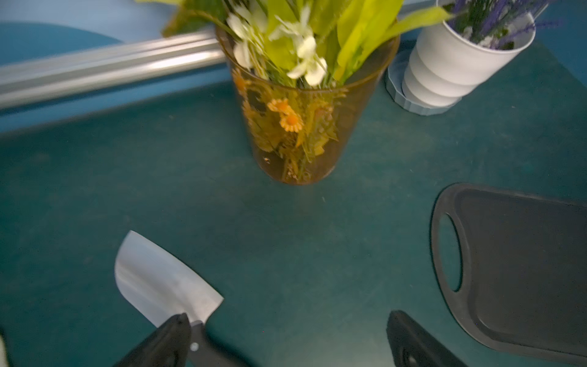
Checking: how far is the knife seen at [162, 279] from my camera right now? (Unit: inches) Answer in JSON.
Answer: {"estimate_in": 9.9}
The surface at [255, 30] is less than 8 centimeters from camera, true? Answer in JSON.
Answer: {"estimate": false}
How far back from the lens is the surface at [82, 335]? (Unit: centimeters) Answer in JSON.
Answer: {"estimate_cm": 23.2}
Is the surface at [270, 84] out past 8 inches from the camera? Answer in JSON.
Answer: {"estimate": false}
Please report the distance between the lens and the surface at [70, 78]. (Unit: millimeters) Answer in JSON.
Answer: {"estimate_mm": 271}
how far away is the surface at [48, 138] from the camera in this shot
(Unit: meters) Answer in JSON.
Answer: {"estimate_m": 0.325}
